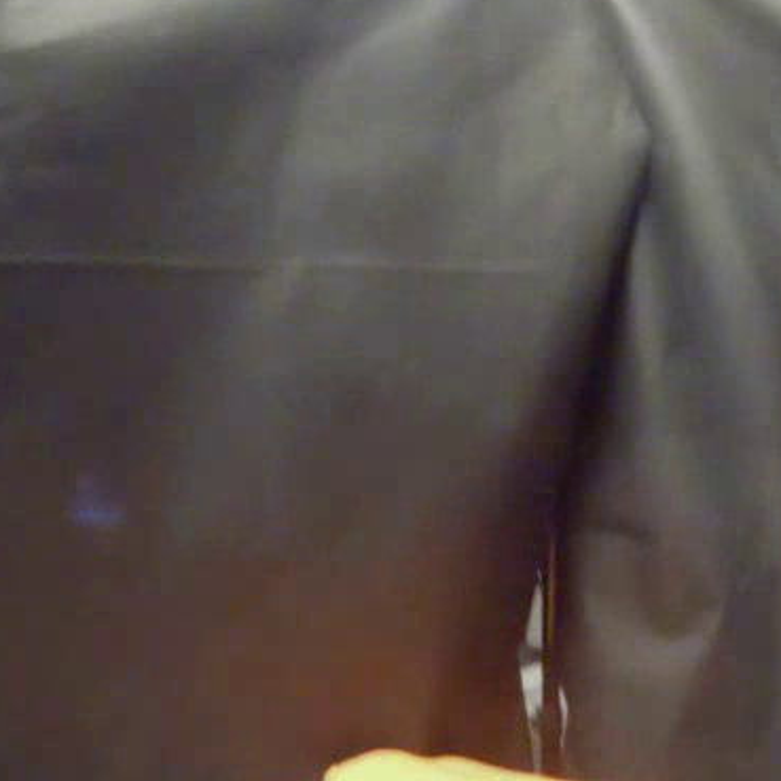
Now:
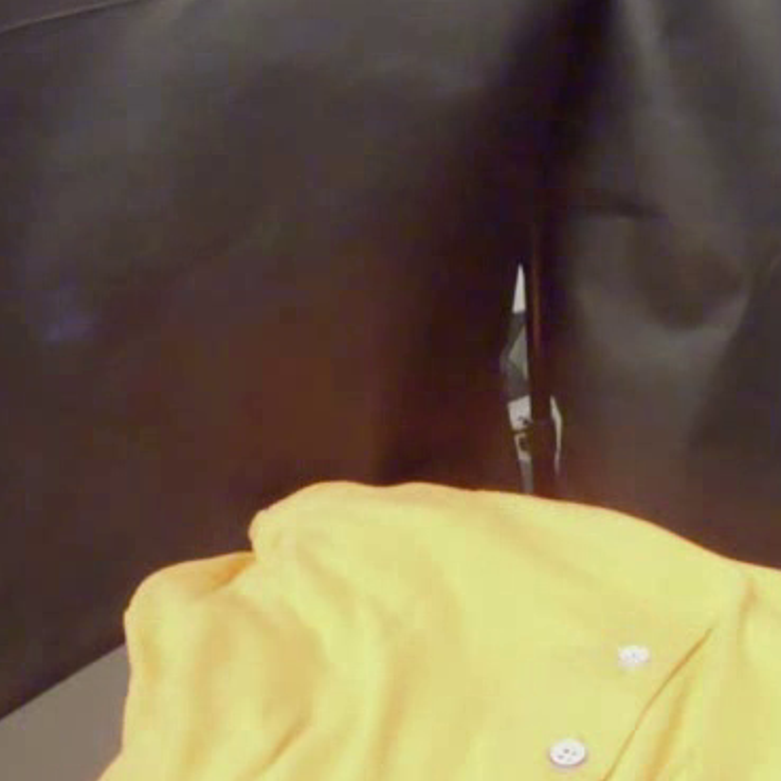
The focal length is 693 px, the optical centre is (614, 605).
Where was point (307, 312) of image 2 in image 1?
[376, 610]
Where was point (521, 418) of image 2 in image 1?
[533, 695]
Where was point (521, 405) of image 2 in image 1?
[533, 682]
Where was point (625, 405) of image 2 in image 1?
[622, 705]
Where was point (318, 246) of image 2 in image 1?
[388, 557]
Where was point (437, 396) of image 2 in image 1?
[470, 685]
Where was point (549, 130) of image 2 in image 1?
[569, 458]
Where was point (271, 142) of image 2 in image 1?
[358, 462]
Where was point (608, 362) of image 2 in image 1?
[609, 667]
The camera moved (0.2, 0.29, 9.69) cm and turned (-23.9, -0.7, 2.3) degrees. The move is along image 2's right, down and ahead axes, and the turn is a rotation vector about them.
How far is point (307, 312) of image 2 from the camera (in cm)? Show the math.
Match in image 1: (376, 610)
Lens distortion: too large to triangulate
Estimated depth ≈ 27.8 cm
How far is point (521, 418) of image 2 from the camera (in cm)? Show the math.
Match in image 1: (533, 695)
Lens distortion: too large to triangulate
Estimated depth ≈ 46.8 cm
